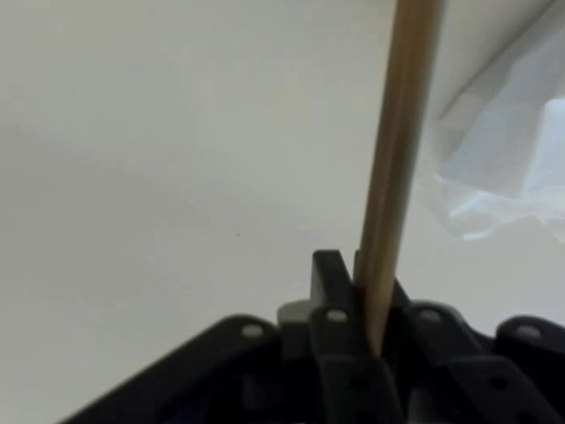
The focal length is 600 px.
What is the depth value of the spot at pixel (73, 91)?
0.240 metres

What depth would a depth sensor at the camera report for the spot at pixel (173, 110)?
0.245 metres

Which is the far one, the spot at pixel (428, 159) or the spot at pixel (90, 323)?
the spot at pixel (90, 323)

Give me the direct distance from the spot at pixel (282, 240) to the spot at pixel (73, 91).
0.115 metres

